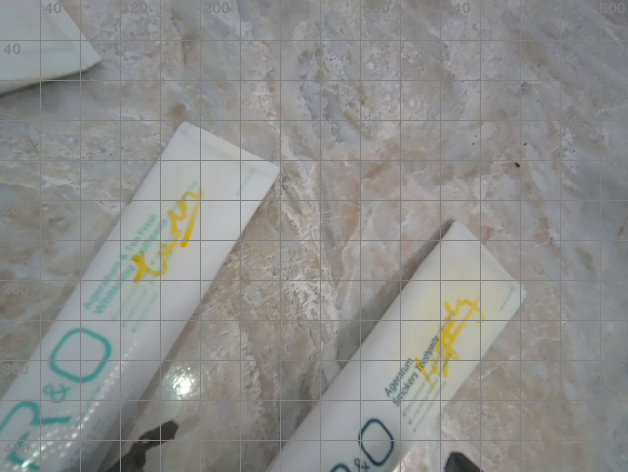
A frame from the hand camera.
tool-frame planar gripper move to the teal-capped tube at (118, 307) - Left 2.2 inches, up 1.3 inches.
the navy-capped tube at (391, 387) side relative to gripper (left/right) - Right.
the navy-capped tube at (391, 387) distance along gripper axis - 1.1 inches.
